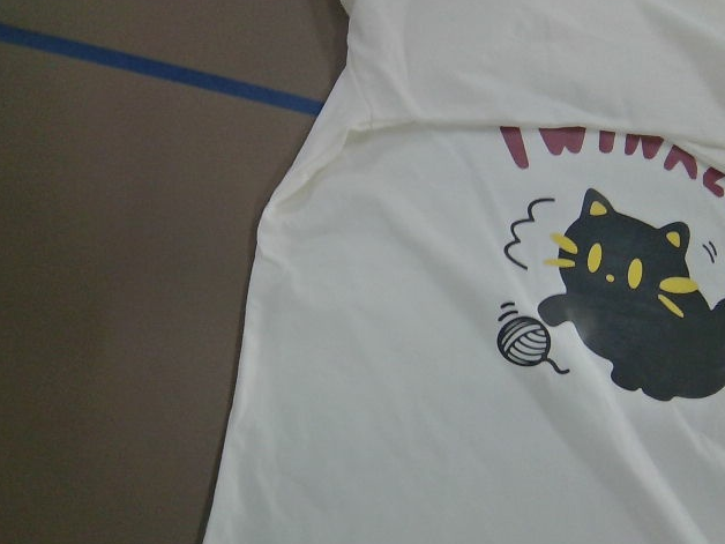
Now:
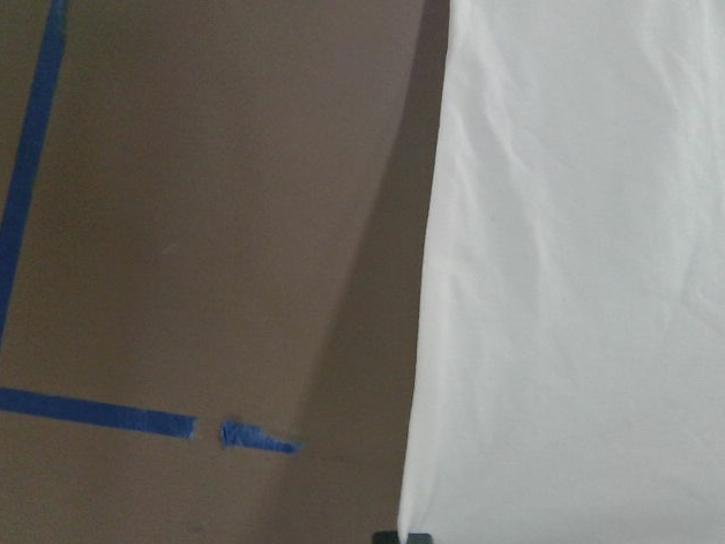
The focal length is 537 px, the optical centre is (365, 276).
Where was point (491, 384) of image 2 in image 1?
out of view
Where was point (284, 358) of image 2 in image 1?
out of view
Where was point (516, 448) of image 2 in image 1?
out of view
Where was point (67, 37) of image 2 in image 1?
out of view
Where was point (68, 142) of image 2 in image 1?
out of view
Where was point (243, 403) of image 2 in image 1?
out of view
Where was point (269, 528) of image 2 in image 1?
out of view
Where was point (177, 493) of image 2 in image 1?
out of view
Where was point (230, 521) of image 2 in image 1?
out of view
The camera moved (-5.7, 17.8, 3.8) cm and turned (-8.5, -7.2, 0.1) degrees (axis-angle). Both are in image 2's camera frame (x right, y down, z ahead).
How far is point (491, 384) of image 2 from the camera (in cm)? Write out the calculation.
In image 1: out of view, so can't triangulate
Depth ~ 25.4 cm
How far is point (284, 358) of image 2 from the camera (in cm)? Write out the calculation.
In image 1: out of view, so can't triangulate
Depth ~ 24.9 cm
